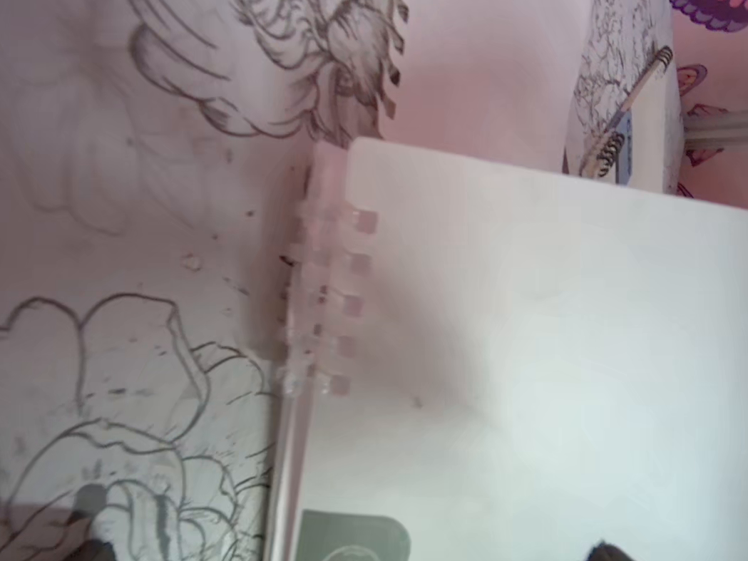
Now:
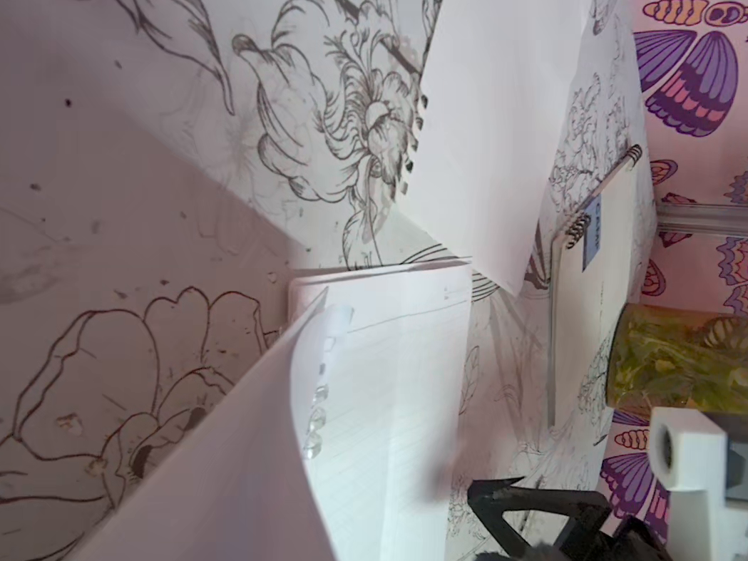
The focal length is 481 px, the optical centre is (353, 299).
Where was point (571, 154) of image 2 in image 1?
[596, 60]
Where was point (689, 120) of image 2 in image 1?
[722, 13]
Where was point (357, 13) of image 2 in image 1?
out of view
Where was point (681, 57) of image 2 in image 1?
out of view
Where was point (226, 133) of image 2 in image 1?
[59, 24]
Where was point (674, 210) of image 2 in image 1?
[703, 123]
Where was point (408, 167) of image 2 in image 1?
[394, 80]
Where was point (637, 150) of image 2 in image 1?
[667, 53]
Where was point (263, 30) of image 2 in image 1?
out of view
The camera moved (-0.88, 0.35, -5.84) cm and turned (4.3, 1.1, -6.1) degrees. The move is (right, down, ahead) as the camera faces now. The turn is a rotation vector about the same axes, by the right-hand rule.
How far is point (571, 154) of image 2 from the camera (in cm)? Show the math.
Same point in image 1: (596, 60)
Lens distortion: small, but non-square pixels can throw off triangulation
Estimated depth ≈ 38.4 cm
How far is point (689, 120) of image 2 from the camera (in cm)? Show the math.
Same point in image 1: (722, 13)
Lens distortion: small, but non-square pixels can throw off triangulation
Estimated depth ≈ 60.4 cm
